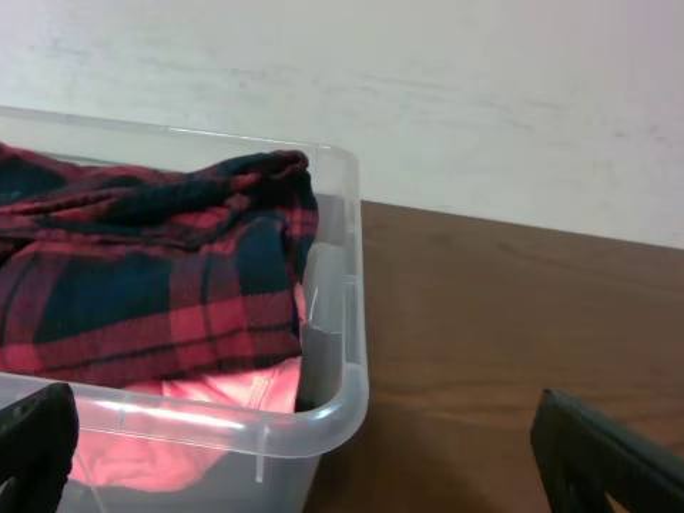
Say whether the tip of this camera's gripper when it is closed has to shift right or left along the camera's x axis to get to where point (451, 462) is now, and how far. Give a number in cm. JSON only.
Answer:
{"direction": "right", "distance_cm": 7.6}

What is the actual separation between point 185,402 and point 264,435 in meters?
0.027

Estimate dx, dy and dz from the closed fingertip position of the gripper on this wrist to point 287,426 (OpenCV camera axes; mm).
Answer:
(-9, 19, 49)

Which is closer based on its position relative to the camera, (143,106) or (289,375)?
(289,375)

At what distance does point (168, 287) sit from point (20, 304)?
0.058 metres

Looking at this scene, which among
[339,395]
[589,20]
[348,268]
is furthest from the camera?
[589,20]

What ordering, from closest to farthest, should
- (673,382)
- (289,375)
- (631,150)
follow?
(289,375) → (673,382) → (631,150)

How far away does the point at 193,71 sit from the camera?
0.559 metres

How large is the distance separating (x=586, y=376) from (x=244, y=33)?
19.56 inches

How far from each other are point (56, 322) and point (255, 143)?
0.753 ft

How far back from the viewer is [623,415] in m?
0.353

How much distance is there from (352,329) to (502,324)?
0.956 ft

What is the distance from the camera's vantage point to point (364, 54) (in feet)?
1.765

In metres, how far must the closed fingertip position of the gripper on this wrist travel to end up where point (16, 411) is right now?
0.052

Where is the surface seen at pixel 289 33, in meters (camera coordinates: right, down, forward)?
(-0.061, -0.259, 0.531)

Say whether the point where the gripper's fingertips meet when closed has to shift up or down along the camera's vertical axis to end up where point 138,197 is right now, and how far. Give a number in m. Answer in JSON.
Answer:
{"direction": "up", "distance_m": 0.065}

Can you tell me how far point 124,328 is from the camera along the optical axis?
0.551ft

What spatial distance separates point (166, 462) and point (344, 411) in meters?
0.079

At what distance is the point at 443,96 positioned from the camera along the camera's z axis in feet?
1.820

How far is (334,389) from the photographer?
0.157m

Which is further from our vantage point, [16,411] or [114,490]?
[114,490]

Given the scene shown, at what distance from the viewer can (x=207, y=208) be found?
25.0cm

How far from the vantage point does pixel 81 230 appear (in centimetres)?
21.0

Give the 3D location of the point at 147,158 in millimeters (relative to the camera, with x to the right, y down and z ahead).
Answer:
(-160, -80, 367)

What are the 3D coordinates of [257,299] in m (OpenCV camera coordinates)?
(-0.033, 0.017, 0.175)

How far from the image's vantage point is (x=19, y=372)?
0.539 ft

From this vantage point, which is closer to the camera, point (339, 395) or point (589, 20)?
point (339, 395)
